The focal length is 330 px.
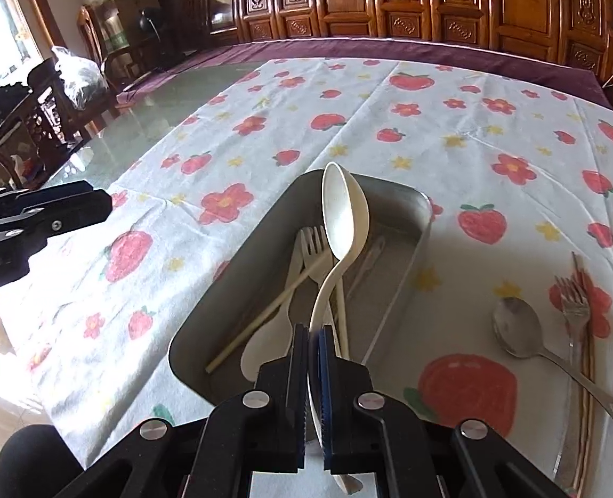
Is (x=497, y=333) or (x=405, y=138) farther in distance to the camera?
(x=405, y=138)

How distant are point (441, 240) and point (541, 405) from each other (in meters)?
0.166

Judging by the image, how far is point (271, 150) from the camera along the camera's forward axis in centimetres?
42.2

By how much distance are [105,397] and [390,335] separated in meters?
0.255

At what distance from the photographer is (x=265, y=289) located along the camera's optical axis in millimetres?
279

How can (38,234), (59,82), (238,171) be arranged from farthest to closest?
(59,82) → (238,171) → (38,234)

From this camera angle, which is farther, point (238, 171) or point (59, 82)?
point (59, 82)

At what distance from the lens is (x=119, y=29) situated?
1.295 meters

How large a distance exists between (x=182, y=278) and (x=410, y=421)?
0.283m

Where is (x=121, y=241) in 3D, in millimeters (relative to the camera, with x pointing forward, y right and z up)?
(372, -236, 11)

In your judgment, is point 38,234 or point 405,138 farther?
point 405,138

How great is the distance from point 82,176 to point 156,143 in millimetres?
191

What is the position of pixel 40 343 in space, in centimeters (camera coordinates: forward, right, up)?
(29.1, -32.6, -11.3)

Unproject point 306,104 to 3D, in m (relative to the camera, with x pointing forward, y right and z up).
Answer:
(0.498, 0.000, 0.236)

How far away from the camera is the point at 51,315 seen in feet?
1.041

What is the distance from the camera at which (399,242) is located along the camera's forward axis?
11.06 inches

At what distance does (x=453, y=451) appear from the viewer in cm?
6.2

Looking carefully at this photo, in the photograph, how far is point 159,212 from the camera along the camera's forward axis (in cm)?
39.0

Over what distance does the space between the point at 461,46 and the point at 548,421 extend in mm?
1233

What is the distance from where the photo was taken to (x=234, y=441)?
6.2 cm

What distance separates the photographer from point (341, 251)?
16.5 centimetres

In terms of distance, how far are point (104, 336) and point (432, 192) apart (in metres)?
0.367

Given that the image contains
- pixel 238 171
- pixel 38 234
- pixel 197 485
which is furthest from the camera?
pixel 238 171
